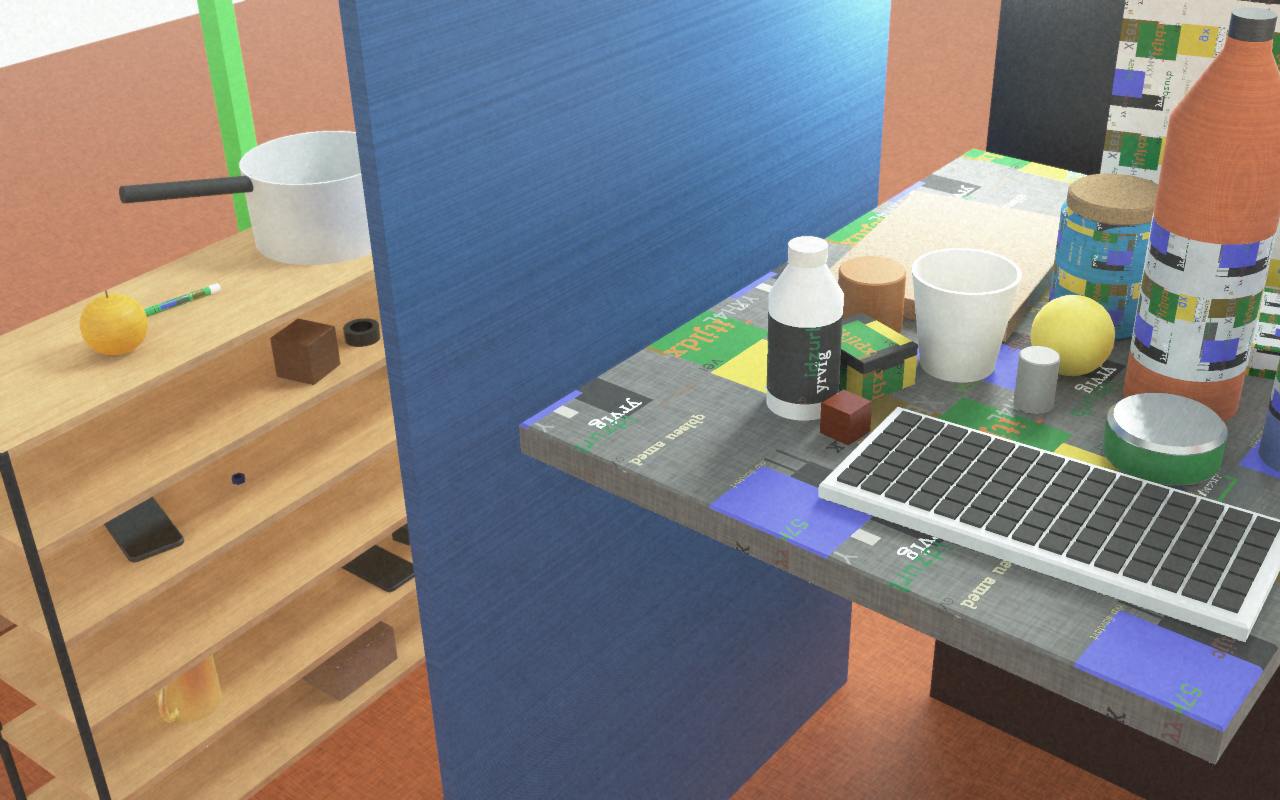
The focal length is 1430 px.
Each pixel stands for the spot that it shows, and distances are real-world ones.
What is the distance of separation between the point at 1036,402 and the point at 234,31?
184.2 centimetres

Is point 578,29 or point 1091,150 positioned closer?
point 578,29

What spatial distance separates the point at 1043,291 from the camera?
131.9 cm

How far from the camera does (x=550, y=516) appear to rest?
4.714ft

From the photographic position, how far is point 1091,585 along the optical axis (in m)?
0.943

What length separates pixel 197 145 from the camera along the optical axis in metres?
4.243

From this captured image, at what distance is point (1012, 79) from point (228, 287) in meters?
1.007

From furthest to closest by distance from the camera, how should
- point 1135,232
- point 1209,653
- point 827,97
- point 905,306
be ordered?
point 827,97 > point 905,306 > point 1135,232 > point 1209,653

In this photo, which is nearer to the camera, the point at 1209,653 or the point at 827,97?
the point at 1209,653

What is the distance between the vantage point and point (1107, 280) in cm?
120.5

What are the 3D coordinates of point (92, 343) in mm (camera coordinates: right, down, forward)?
(-638, -66, 1668)

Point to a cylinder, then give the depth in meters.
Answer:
(874, 289), 1.221 meters

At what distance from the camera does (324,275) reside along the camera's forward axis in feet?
6.154

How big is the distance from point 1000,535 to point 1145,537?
96 mm

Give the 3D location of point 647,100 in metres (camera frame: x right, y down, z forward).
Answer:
(0.007, -0.283, 1.351)

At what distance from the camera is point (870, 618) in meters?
2.295

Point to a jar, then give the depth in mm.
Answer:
[1105, 244], 1190 mm

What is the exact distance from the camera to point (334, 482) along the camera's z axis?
6.387 ft

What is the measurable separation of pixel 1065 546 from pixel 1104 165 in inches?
19.29
